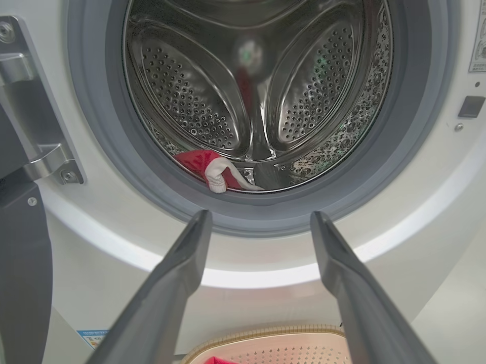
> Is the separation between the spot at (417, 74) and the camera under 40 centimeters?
yes
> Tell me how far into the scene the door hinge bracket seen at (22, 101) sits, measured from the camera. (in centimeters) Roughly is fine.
20 centimeters
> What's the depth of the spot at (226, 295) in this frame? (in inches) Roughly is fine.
13 inches
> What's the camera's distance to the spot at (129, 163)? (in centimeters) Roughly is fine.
24 centimeters
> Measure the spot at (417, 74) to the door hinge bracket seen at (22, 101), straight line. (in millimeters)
328 millimeters
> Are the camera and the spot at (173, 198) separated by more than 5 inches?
yes
